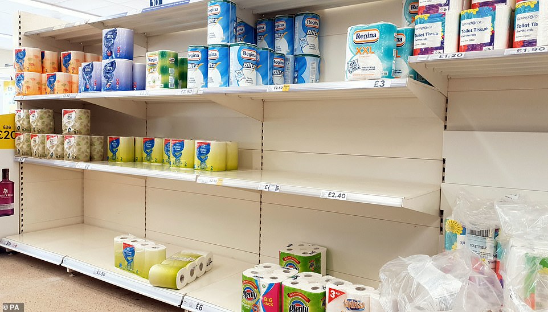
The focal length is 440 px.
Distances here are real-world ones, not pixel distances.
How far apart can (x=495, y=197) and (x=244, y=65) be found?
4.21ft

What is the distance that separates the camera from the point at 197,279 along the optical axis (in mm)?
2465

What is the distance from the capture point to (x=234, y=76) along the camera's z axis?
2.13 m

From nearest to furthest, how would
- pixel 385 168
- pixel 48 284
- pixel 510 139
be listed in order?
pixel 510 139, pixel 385 168, pixel 48 284

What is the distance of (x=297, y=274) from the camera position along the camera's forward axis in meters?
2.05

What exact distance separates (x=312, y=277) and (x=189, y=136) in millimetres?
1477

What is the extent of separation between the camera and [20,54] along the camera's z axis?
3.29m

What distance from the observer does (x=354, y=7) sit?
7.55 ft

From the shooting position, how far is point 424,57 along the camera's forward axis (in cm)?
156

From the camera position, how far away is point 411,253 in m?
2.19

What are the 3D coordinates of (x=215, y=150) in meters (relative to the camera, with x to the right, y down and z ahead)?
(-0.33, -0.03, 2.46)

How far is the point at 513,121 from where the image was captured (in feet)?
6.22

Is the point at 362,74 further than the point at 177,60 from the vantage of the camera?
No

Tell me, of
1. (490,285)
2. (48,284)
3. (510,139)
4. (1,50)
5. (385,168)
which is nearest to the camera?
(490,285)

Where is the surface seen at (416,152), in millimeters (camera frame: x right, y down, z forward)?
(697, -18, 2146)

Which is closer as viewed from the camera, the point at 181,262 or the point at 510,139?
the point at 510,139

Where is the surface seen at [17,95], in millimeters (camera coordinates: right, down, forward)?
(-1956, -458, 3350)

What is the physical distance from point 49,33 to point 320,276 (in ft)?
9.36

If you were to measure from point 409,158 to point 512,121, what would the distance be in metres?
0.48

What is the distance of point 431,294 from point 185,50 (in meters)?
2.24

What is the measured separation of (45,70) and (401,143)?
269cm

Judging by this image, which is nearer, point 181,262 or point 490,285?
point 490,285

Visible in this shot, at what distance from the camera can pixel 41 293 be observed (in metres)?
2.65
